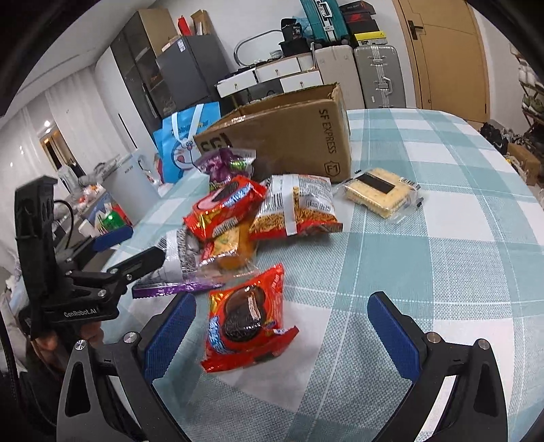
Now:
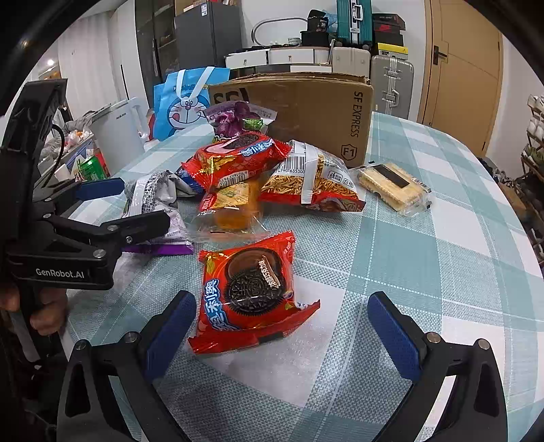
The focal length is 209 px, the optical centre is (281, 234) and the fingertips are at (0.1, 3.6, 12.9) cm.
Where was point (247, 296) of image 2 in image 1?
[236, 328]
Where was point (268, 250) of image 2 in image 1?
[256, 286]
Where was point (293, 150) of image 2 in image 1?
[270, 189]
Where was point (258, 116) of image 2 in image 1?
[241, 157]
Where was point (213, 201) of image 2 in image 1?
[211, 249]
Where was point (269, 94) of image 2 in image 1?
[247, 132]
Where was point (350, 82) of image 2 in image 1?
[312, 102]
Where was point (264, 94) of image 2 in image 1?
[243, 133]
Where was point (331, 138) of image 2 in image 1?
[313, 159]
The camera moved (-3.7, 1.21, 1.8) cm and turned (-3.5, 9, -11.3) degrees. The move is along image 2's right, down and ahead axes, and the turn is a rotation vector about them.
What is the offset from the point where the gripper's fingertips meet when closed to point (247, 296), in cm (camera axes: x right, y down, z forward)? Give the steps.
Same point in image 1: (236, 328)
Lens distortion: too large to triangulate
Estimated depth: about 9.1 cm
Right of the camera: about -1.6 cm
Down from the camera: about 2.8 cm
Offset = (right, down, depth) - fingertips = (-1.6, 2.8, 9.1) - (0.1, 3.6, 12.9) = (-1.7, -0.8, -3.8) cm
If I closed now, would that point be between the fingertips? maybe
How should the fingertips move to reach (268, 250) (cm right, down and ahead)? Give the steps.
Same point in image 1: (256, 286)
Lens distortion: small
With the camera's turn undone = (256, 286) rotated by (3.5, -9, 11.3) degrees = (214, 265)
Shift in x = 214 - 268 = -54 px
Pixels from centre = 214 - 281 = -67 px
Depth = (focal length * move right - pixels from centre * move ahead) / shift = (209 * (-3.7) - (-67) * 1.8) / (-54) = (-773.3 - (-120.6)) / (-54) = -652.7 / (-54) = 12.1 cm
Right of the camera = (x - centre x) * depth / focal length = (268 - 281) * 12.1 / 209 = -0.8 cm
Down from the camera = (y - centre y) * depth / focal length = (250 - 234) * 12.1 / 209 = 0.9 cm
Offset = (right, down, depth) - fingertips = (-0.8, 0.9, 12.1) - (0.1, 3.6, 12.9) = (-0.9, -2.7, -0.8) cm
If I closed now, would that point be between the fingertips? no
